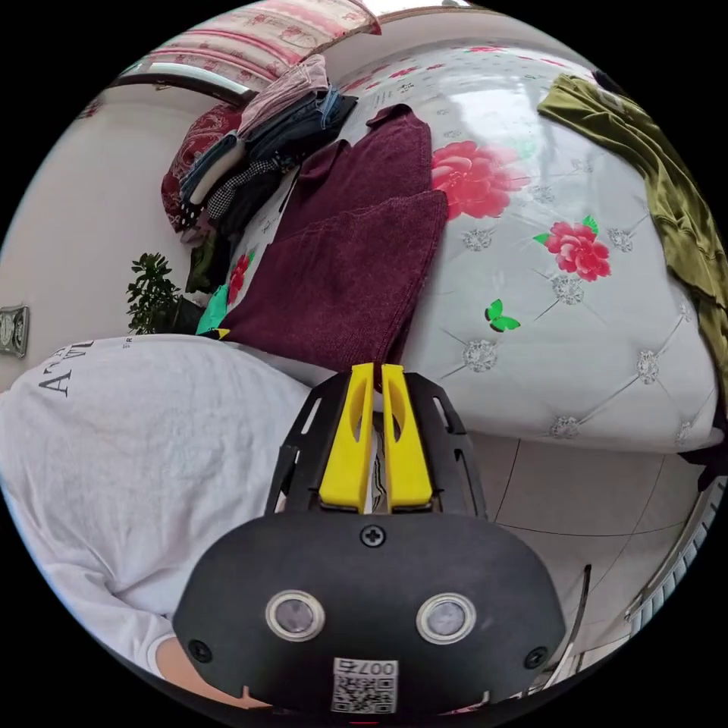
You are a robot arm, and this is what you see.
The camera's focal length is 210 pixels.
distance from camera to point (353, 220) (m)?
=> 0.437m.
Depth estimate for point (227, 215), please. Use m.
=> 0.935m.
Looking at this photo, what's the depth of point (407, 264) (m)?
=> 0.344m.
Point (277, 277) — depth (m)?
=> 0.608m.
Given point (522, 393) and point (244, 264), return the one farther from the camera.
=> Point (244, 264).
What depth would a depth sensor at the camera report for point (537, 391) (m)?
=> 0.232m.
